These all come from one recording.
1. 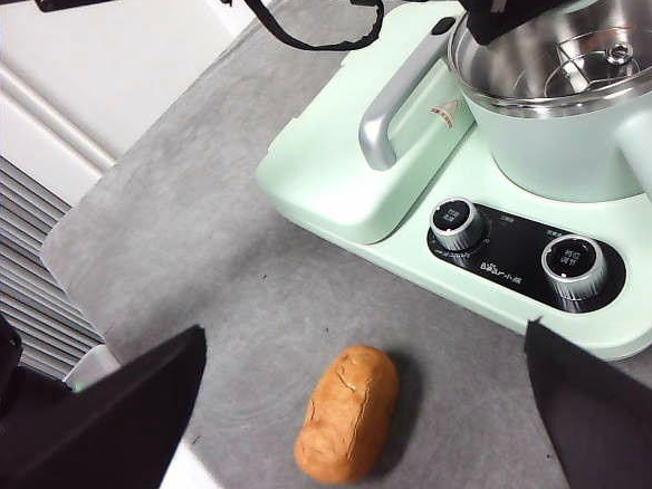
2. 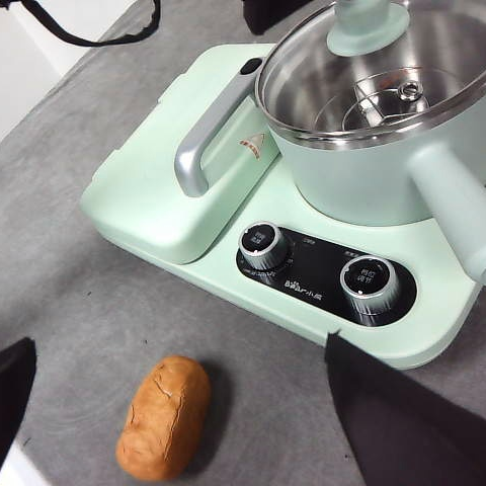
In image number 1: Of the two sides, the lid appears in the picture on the right.
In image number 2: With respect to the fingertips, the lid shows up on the right side of the frame.
